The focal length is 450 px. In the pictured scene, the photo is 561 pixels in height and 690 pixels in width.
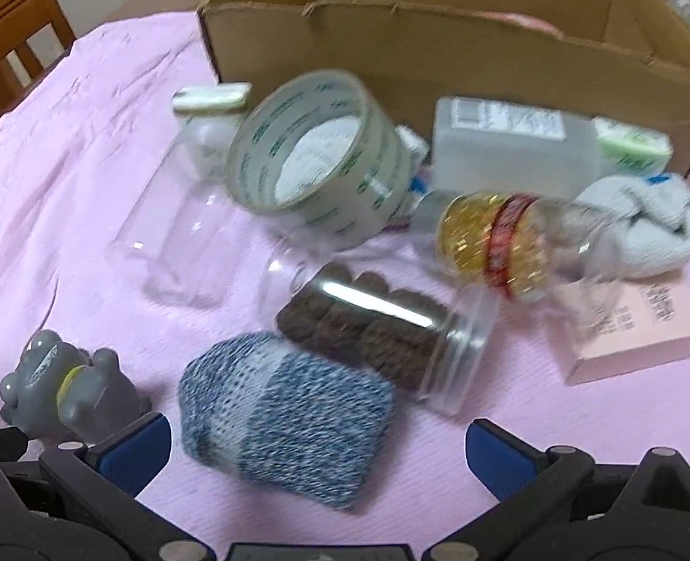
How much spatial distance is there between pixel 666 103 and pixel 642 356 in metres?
0.13

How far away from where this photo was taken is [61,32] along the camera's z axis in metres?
0.65

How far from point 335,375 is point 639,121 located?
0.662ft

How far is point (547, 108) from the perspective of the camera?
0.21 meters

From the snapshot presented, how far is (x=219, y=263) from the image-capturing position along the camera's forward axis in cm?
24.0

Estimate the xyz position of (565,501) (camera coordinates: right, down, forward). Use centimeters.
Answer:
(4.1, 3.9, 7.0)

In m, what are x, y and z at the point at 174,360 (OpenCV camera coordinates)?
(-0.083, 0.038, 0.211)

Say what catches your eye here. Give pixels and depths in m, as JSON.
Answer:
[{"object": "cardboard box", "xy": [459, 33], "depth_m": 0.188}, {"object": "blue knit sock", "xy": [287, 415], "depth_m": 0.154}]

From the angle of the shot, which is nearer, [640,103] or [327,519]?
[327,519]

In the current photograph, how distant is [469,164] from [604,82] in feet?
0.28

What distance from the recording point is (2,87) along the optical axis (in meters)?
0.60

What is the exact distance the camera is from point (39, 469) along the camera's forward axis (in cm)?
7.2

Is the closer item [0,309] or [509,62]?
[509,62]

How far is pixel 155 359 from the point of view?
0.21m

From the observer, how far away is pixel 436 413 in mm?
188

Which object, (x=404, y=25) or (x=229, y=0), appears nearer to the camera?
(x=404, y=25)

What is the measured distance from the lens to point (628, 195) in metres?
0.17

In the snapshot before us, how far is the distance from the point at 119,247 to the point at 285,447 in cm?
17.3
